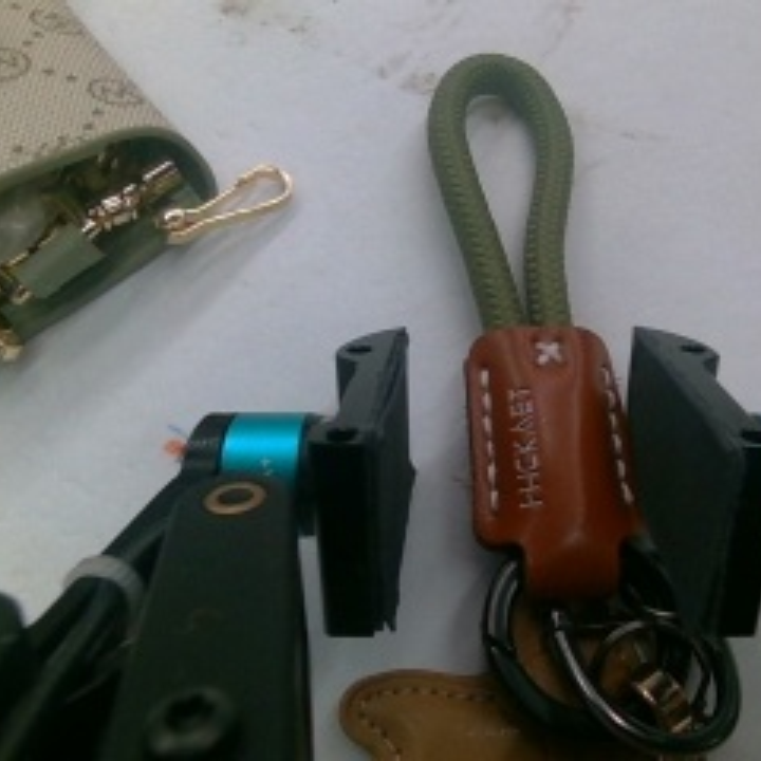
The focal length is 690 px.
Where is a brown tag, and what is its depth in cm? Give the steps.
Location: (550, 458)
Endpoints: (547, 329), (560, 598)
Size in pixels = √((560 - 547)² + (598 - 329)²) = 269 px
Physical size ≈ 3.9 cm
Depth = focal length × physical size / size in pixels = 690 × 3.9 / 269 = 10.0 cm
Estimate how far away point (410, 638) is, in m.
0.10
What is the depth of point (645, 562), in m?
0.09
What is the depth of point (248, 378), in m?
0.12
